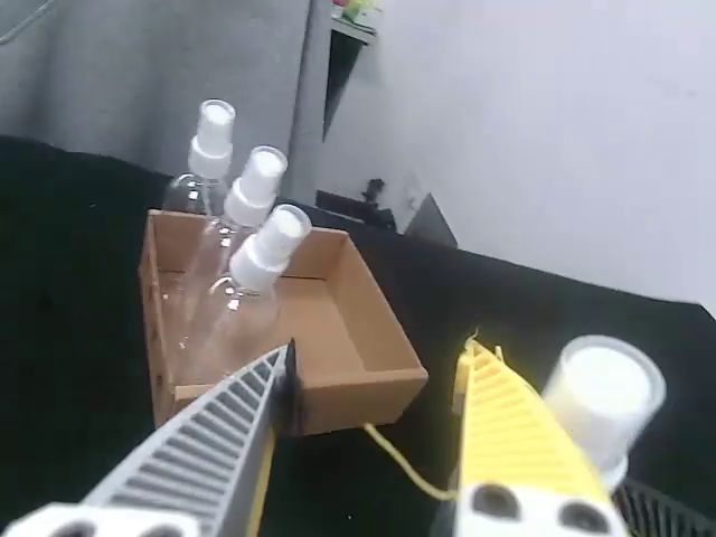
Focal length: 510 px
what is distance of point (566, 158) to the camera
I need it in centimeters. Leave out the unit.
107.5
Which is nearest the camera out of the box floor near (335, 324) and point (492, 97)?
box floor near (335, 324)
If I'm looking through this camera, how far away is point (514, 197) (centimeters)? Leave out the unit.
120.3
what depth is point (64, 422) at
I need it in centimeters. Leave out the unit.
26.5
